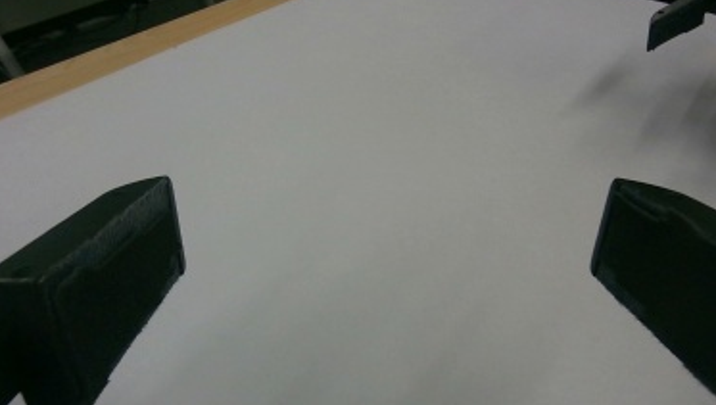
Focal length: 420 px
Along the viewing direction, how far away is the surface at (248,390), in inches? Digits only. 7
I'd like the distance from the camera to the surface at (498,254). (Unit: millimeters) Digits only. 234
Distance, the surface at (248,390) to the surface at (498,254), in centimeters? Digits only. 15
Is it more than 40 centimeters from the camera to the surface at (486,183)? No
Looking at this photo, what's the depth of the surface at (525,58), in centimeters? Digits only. 38
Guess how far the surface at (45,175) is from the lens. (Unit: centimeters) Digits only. 28
